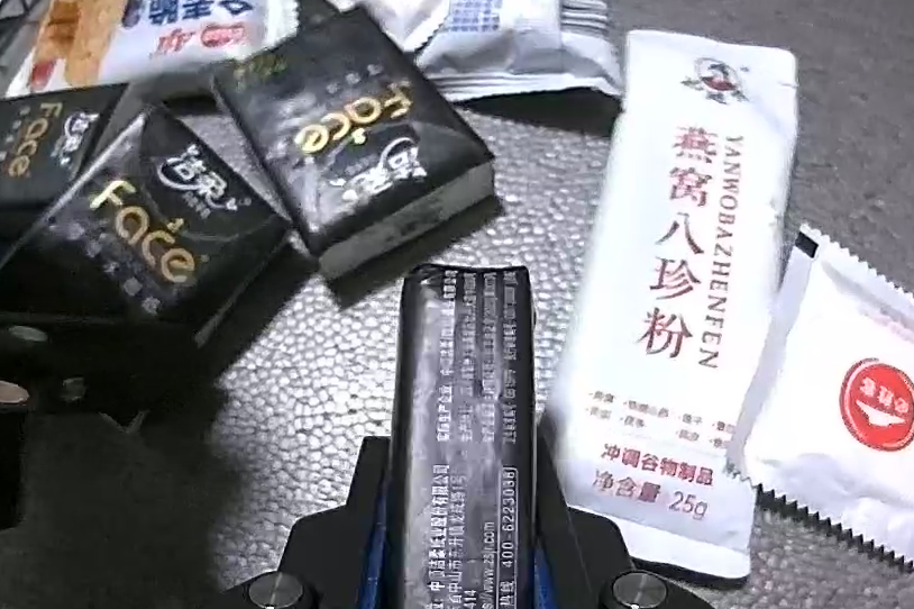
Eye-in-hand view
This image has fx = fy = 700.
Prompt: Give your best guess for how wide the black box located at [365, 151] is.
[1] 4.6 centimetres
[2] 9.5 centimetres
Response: 1

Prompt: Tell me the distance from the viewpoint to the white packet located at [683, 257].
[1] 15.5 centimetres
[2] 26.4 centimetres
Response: 1

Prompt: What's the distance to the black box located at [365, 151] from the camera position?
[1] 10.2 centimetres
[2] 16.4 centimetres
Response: 2

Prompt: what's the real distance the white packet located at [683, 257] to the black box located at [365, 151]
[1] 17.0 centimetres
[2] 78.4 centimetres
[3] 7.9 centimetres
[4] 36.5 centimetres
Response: 3

